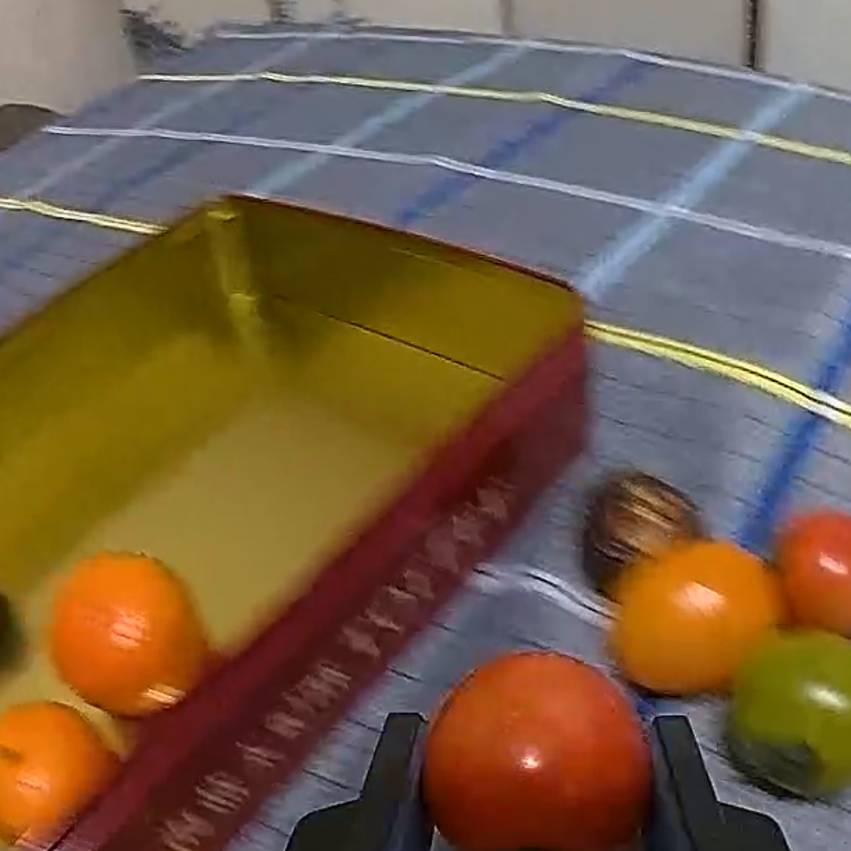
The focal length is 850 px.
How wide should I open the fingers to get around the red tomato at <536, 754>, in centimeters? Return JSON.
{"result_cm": 2.9}
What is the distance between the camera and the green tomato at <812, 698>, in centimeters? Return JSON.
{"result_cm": 16.3}
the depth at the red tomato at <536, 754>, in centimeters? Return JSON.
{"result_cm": 10.0}
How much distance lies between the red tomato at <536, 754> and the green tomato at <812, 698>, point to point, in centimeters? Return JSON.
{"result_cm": 8.5}
